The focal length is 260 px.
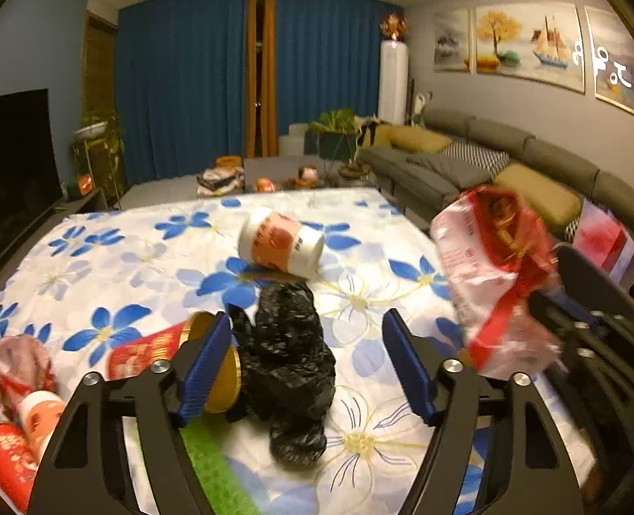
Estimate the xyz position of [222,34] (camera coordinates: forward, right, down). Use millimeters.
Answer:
(1964, -1029, -2483)

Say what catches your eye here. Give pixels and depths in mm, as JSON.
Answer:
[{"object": "tabletop", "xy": [96, 251], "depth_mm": 314}, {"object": "black bag", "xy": [289, 362], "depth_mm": 149}, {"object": "curtains", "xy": [207, 84], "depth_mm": 2264}]

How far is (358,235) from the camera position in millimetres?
380

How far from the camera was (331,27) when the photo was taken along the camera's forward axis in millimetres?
2212

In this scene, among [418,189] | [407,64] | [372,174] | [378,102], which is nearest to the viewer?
[372,174]

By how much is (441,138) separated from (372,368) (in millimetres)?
2482

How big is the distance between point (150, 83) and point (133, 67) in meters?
0.347

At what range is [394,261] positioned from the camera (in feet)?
1.071

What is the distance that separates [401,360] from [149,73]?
11.141ft

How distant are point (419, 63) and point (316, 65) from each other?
4.244 feet

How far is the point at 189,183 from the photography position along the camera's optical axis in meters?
2.521

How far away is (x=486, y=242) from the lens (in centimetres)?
15.5

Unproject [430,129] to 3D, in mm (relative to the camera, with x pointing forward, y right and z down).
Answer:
(2374, 1239, -1365)

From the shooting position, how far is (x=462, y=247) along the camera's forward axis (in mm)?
157

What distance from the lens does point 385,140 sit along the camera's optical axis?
2.491 metres

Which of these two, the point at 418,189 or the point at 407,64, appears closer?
the point at 418,189

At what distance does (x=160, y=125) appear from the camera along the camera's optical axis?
232.7 cm

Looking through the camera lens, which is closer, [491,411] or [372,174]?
[491,411]
